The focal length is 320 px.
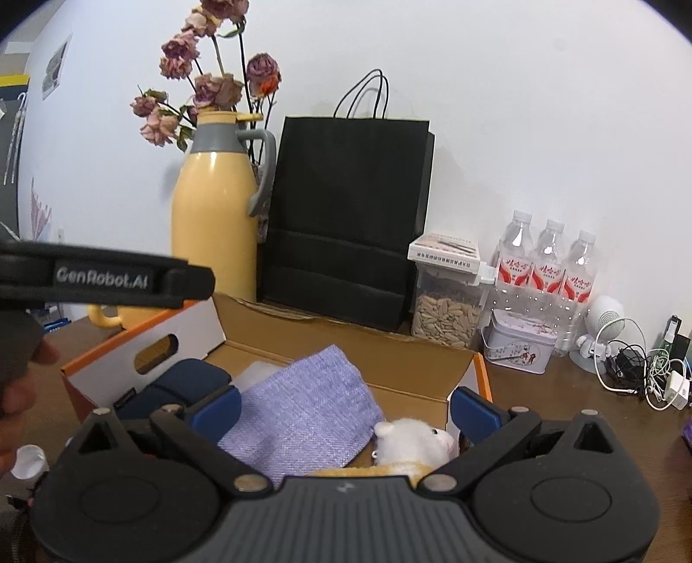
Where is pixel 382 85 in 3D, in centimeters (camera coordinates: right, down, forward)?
(6.6, -41.6, 48.1)

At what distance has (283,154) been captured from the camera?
1.626ft

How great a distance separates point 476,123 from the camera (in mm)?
454

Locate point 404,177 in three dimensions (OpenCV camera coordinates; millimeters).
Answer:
(82, -191, 426)

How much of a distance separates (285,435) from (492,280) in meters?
0.34

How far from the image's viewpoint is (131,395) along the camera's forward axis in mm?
245

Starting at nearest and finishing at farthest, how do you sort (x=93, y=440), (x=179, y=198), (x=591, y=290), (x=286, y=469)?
(x=93, y=440) → (x=286, y=469) → (x=179, y=198) → (x=591, y=290)

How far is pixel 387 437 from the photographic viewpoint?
22.7 centimetres

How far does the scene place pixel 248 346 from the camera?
394mm

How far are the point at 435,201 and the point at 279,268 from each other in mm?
300

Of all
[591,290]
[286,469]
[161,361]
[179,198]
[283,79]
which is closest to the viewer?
[286,469]

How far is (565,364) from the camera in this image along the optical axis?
0.46 meters

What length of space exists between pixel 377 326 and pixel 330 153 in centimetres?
28.6

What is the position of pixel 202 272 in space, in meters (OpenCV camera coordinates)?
(-0.068, -0.019, 0.141)

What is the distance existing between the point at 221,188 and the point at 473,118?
430mm

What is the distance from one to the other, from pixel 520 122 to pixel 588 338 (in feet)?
1.31

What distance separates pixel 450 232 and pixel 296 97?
1.349 ft

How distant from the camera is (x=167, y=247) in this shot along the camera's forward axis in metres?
0.80

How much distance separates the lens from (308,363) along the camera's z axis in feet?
0.91

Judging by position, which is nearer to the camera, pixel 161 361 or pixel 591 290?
pixel 161 361

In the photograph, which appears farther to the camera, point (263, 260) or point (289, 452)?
point (263, 260)

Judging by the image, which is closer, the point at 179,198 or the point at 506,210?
the point at 179,198

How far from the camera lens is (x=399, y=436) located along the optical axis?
8.79 inches
